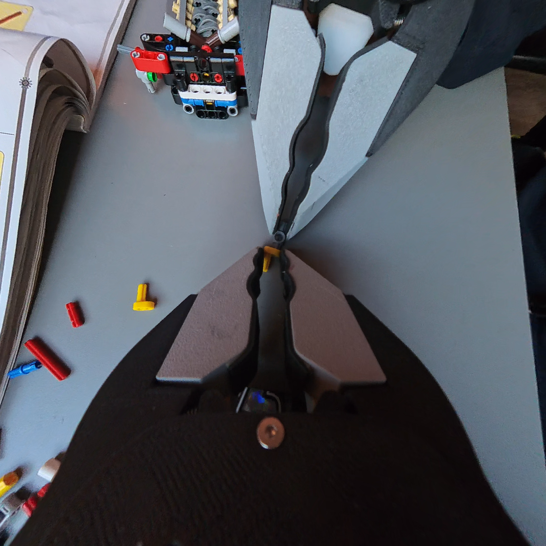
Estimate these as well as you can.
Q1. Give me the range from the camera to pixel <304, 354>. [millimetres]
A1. 71 mm

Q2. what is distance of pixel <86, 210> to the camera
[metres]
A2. 0.154 m

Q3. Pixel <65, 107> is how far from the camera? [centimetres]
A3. 14.8 cm

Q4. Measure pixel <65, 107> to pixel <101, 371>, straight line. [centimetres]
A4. 16.9 cm

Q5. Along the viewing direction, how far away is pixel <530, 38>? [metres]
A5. 0.239 m

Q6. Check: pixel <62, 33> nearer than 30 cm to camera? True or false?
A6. True

